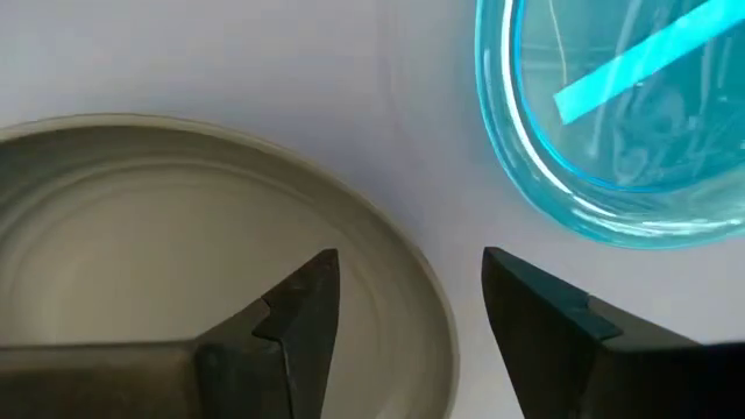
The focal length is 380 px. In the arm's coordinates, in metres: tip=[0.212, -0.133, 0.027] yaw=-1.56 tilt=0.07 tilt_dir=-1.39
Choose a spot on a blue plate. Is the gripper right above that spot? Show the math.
Blue plate: pixel (611, 76)
Spot straight below the gripper: (399, 236)
Error right in the image ≈ 0.067 m
Error up in the image ≈ 0.054 m
Image right, in the arm's axes = (cos(yaw), sin(yaw)) = (cos(-1.56), sin(-1.56)) = (0.011, -1.000)
Image up, in the arm's axes = (-sin(yaw), cos(yaw)) = (1.000, 0.011)
Move = error right × image right + error up × image up = 0.067 × (0.011, -1.000) + 0.054 × (1.000, 0.011) = (0.055, -0.066) m
Target = tip + move = (0.212, -0.133) + (0.055, -0.066) = (0.267, -0.199) m
Distance to move = √(0.055² + (-0.066)²) = 0.086 m
Lined up (within 0.02 m)? 0.086 ≥ 0.02, so no
